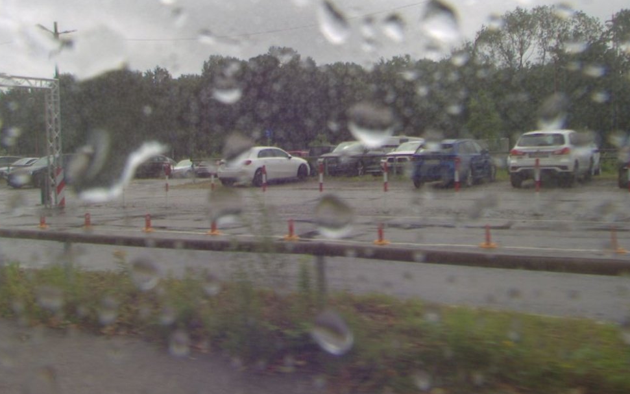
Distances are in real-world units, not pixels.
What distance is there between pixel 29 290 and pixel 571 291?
535 centimetres

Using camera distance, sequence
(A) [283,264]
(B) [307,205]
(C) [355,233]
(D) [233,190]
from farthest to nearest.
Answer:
1. (D) [233,190]
2. (B) [307,205]
3. (C) [355,233]
4. (A) [283,264]

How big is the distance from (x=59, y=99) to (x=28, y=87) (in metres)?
1.12

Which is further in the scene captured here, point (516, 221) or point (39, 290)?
point (516, 221)

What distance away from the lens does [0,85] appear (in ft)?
52.4

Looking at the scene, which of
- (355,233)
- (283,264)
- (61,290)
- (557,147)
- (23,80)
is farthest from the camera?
(557,147)

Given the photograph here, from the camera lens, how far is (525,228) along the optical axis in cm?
1097

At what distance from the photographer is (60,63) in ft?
112

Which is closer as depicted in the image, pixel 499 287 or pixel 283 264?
pixel 283 264

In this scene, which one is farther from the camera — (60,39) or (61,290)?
(60,39)

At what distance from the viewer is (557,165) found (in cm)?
1789

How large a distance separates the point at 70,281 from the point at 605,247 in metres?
6.47

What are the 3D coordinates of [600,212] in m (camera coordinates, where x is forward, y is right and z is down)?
(12.62, 5.49, 0.27)

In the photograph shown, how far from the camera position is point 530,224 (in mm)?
11259

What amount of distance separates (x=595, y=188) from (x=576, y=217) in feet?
23.4

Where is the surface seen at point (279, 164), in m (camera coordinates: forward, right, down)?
(24.71, -1.37, -1.23)

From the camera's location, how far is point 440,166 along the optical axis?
63.3ft

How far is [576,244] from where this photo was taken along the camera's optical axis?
8.66 metres

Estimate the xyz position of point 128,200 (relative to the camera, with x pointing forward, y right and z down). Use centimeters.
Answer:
(1901, -565, 10)

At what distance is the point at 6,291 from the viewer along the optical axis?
20.3 feet

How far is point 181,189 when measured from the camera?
2427 centimetres

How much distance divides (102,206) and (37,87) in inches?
142

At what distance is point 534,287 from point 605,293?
0.62 meters
